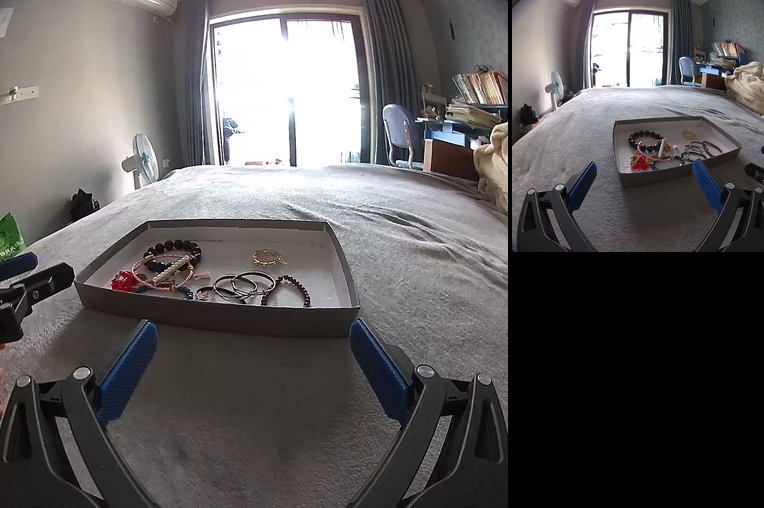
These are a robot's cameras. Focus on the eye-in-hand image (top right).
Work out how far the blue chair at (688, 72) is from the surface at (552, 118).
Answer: 1.502 meters
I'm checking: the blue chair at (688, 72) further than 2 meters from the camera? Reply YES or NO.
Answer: NO
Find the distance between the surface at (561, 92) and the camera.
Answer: 1.394 meters
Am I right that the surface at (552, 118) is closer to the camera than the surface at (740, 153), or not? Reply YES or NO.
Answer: NO
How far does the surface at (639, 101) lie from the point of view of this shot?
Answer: 0.626 meters
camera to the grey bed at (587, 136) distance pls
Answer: 0.311 meters
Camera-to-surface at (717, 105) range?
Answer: 0.666 meters
